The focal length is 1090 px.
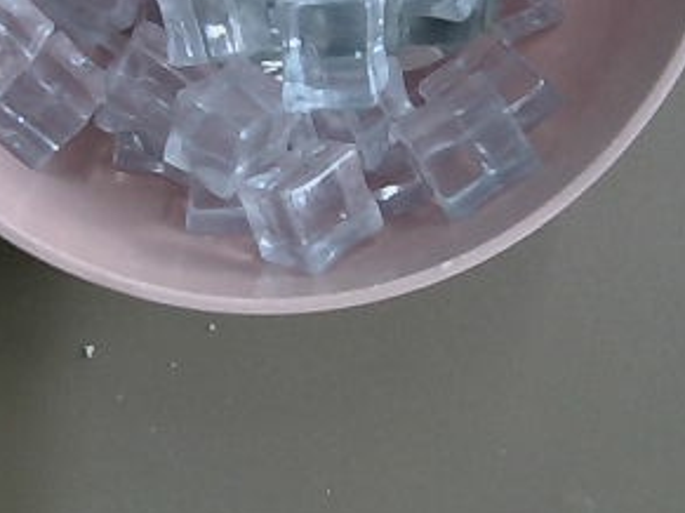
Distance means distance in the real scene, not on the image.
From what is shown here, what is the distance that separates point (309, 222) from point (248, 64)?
0.038 m

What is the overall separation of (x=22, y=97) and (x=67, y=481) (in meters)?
0.129

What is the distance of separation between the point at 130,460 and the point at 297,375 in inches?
2.24

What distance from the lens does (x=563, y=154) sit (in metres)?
0.249

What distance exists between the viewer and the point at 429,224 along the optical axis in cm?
25.8

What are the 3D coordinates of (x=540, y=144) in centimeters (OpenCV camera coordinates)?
(4.6, -2.6, 25.9)

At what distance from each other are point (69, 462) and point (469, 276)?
0.134m

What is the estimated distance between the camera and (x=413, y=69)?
0.262m

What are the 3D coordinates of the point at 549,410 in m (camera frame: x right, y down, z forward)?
(0.063, 0.047, 0.341)

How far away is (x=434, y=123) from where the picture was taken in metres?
0.258

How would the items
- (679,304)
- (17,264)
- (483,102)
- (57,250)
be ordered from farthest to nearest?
(679,304) → (17,264) → (483,102) → (57,250)

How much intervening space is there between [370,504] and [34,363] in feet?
0.365

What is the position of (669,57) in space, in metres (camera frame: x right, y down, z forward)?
(0.069, -0.042, 0.237)

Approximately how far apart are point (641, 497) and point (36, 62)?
22.5cm

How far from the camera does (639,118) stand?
237 mm

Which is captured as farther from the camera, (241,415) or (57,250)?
(241,415)

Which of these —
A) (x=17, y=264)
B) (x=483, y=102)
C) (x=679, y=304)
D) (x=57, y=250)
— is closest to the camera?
(x=57, y=250)

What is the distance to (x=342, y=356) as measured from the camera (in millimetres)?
332

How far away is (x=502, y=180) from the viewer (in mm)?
254

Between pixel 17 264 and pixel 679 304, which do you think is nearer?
pixel 17 264

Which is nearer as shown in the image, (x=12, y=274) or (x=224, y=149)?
(x=224, y=149)

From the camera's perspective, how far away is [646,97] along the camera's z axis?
0.237 m

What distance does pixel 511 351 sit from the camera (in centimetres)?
33.8
